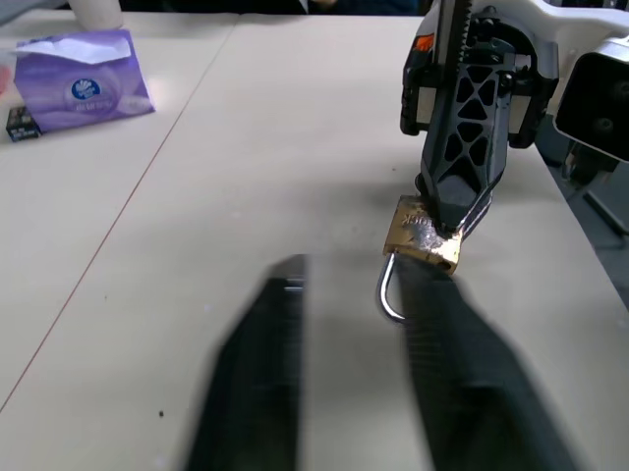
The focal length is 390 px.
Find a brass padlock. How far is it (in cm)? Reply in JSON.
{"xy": [414, 235], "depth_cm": 12.2}
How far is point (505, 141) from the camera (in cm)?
14.2
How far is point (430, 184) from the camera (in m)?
0.131
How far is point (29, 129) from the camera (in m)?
0.388
